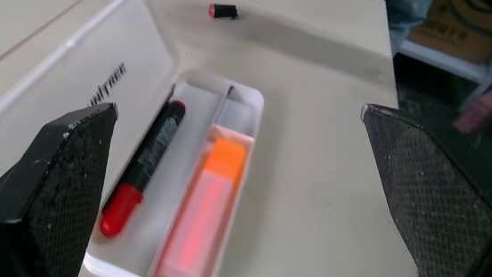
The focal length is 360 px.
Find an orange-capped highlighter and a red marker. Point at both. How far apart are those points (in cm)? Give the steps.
Orange-capped highlighter: pixel (185, 263), depth: about 21.7 cm
Red marker: pixel (126, 198), depth: about 23.4 cm
Difference in the image plane: about 5.4 cm
Depth difference = 23.4 - 21.7 = 1.7 cm
Distance = sqrt(difference in the image plane^2 + depth difference^2) = sqrt(5.4^2 + 1.7^2) = 5.7 cm
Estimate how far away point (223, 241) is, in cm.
23.6
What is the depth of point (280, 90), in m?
0.374
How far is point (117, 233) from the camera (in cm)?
22.5
